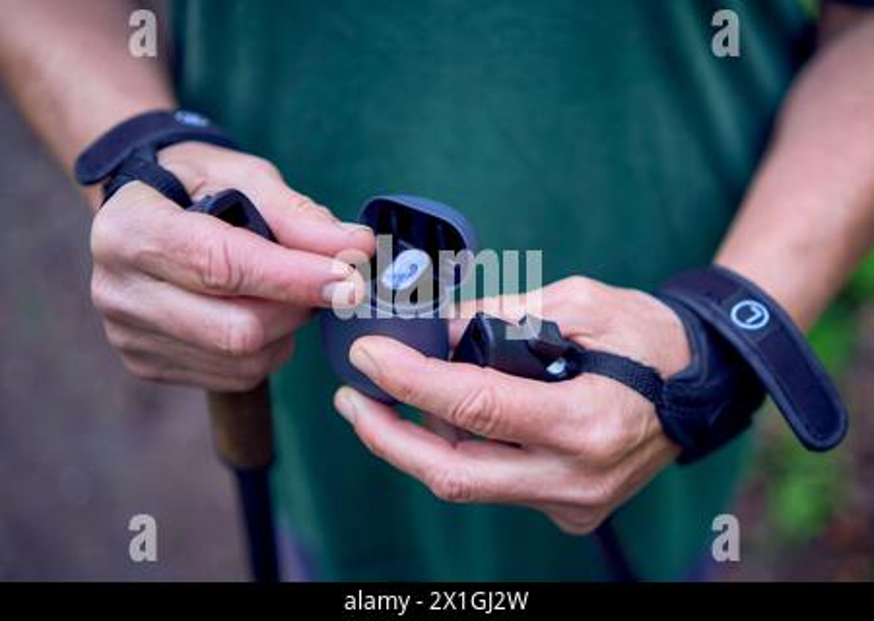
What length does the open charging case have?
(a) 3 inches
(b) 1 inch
(a)
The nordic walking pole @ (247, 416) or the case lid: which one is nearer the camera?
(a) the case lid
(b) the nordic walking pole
(a)
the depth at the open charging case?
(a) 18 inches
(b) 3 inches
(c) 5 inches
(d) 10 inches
(a)
